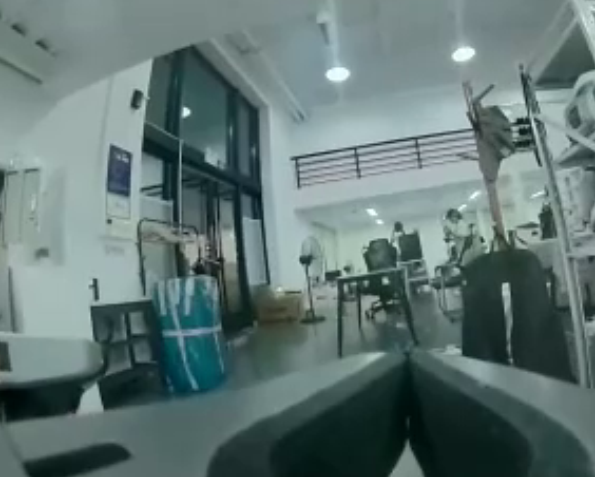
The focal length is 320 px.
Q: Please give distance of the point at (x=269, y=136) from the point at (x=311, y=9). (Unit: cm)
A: Looks like 475.1 centimeters.
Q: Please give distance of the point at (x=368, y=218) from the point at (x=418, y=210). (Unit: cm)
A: Looks like 95.4 centimeters.
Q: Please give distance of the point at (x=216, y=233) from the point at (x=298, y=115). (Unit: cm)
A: Looks like 312.9 centimeters.
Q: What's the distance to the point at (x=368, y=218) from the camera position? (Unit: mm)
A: Depth: 5768 millimeters.
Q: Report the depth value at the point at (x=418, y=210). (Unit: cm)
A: Close to 542.0 centimeters.
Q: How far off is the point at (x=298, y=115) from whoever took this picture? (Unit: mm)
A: Estimated at 6577 millimeters.
